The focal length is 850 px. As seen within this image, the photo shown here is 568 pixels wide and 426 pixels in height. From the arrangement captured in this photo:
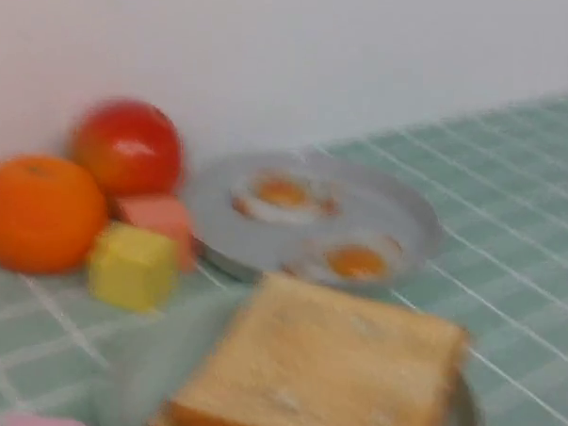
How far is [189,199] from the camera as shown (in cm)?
62.6

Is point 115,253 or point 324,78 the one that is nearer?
point 115,253

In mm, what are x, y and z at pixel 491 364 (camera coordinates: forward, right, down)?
(509, 127, 93)

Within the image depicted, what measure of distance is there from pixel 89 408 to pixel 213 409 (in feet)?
0.275

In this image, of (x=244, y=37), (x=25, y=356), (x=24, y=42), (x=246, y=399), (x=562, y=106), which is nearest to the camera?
(x=246, y=399)

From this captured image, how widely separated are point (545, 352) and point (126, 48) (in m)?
0.346

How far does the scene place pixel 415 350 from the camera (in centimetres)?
42.4

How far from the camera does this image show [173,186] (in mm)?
582

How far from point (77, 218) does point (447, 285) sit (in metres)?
0.248

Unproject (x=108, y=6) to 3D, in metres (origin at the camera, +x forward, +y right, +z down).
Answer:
(0.578, -0.114, -0.135)

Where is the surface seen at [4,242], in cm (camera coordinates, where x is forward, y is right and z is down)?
(50.4, -16.0, 1.8)

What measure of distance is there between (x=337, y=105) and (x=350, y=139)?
0.140ft

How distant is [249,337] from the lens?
1.391 feet

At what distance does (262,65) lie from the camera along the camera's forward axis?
26.51 inches

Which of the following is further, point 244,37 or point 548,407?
point 244,37

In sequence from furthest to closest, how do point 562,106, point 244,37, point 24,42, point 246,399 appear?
point 562,106
point 244,37
point 24,42
point 246,399

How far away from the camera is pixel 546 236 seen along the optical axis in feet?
2.166

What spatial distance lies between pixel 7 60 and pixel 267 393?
29.2 centimetres

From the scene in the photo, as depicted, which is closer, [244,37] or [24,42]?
[24,42]

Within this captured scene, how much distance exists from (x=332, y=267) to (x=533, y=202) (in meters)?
0.241

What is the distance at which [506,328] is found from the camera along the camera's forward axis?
545 millimetres

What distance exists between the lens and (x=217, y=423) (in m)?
0.373

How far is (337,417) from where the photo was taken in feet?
1.233
